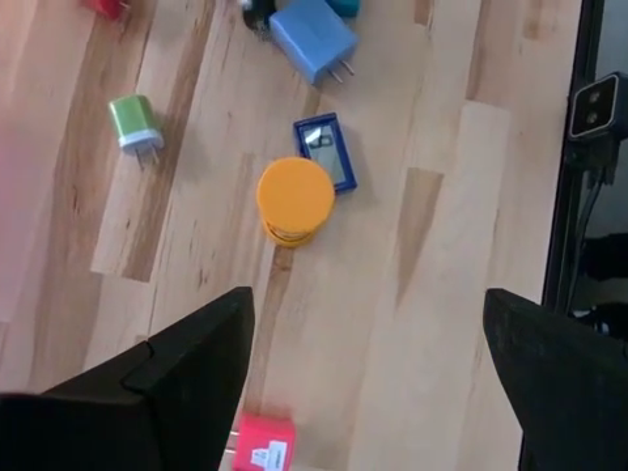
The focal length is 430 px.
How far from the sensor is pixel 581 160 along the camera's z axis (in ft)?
1.14

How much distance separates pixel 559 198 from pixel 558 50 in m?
0.14

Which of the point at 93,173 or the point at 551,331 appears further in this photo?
the point at 93,173

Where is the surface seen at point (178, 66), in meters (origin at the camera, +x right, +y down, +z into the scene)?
(-0.108, -0.135, 0.341)

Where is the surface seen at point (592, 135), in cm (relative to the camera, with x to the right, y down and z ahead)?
(22.4, -8.0, 33.1)

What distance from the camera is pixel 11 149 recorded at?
1.067ft

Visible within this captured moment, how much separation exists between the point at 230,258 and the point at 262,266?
0.082 feet

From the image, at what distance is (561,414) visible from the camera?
0.07 metres

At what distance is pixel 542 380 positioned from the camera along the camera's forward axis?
0.08 m

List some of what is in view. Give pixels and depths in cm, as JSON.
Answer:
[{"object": "orange sand timer", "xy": [297, 198], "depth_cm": 24.1}, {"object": "dark blue rectangle", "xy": [326, 149], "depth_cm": 33.3}]

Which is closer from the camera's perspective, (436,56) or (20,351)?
(20,351)

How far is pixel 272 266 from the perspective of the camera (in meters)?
0.33

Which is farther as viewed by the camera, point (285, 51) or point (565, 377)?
point (285, 51)

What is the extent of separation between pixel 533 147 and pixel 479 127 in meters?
0.05

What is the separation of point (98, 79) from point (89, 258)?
140mm

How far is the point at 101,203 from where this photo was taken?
327 millimetres

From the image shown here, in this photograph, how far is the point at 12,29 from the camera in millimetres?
333

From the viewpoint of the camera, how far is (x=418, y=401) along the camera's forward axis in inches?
13.10
